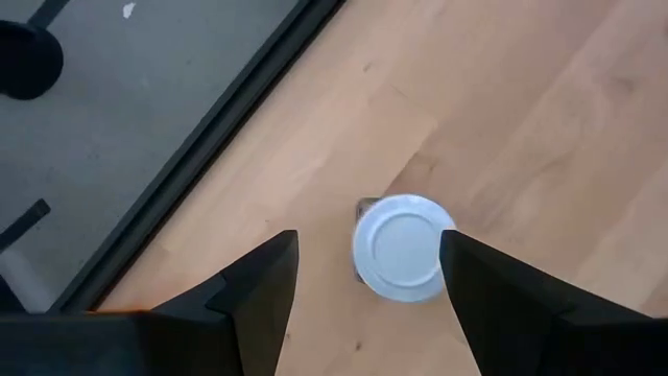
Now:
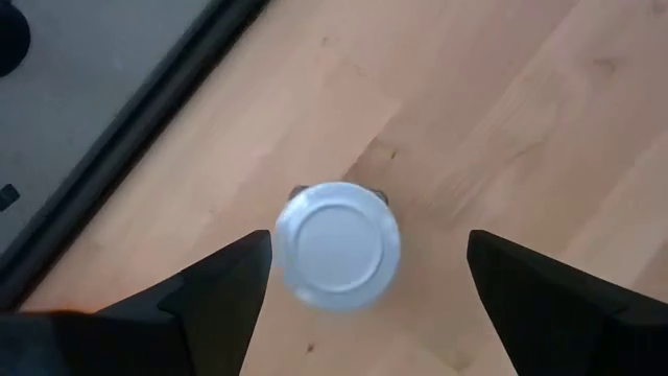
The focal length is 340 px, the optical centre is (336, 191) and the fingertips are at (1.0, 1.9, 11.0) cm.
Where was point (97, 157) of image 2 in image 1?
[170, 172]
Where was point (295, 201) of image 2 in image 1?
[370, 211]
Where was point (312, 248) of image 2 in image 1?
[387, 249]
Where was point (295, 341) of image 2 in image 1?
[344, 338]
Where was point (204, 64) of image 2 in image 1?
[261, 91]
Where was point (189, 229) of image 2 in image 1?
[246, 236]
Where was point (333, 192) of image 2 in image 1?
[402, 203]
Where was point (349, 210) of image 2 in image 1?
[417, 218]
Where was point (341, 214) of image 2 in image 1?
[411, 221]
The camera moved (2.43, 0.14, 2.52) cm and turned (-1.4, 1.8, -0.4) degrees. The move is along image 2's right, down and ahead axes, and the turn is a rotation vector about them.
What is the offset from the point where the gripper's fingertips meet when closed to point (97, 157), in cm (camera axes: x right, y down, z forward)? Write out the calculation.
Same point in image 1: (170, 172)
Lens distortion: small
Corrected for the turn = (170, 172) rotated by (1.4, -1.8, 0.4) degrees = (156, 162)
Disparity in x = 156 - 97 = 59 px
Pixels from centre = 156 - 336 = -180 px
Depth = (focal length × move right - pixels from centre × move ahead) / disparity = (340 × 2.43 - (-180) × 2.52) / 59 = (826.2 - (-453.6)) / 59 = 1279.8 / 59 = 21.7 cm
Right of the camera ≈ -15.5 cm
Down from the camera ≈ -2.2 cm
Offset = (right, down, depth) - fingertips = (-15.5, -2.2, 21.7) - (1.0, 1.9, 11.0) = (-16.5, -4.1, 10.7) cm
Between the fingers? no
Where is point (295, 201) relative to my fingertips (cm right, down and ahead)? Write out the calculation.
Same point in image 1: (370, 211)
Lens distortion: small
Corrected for the turn = (370, 211) rotated by (1.4, -1.8, 0.4) degrees = (359, 203)
Disparity in x = 359 - 295 = 64 px
Pixels from centre = 359 - 336 = 23 px
Depth = (focal length × move right - pixels from centre × move ahead) / disparity = (340 × 2.43 - 23 × 2.52) / 64 = (826.2 - 57.96) / 64 = 768.24 / 64 = 12.0 cm
Right of the camera = (x - centre x) × depth / focal length = (295 - 336) × 12.0 / 340 = -1.4 cm
Down from the camera = (y - centre y) × depth / focal length = (201 - 191) × 12.0 / 340 = 0.4 cm
Offset = (right, down, depth) - fingertips = (-1.4, 0.4, 12.0) - (1.0, 1.9, 11.0) = (-2.4, -1.5, 1.0) cm
Between the fingers? no
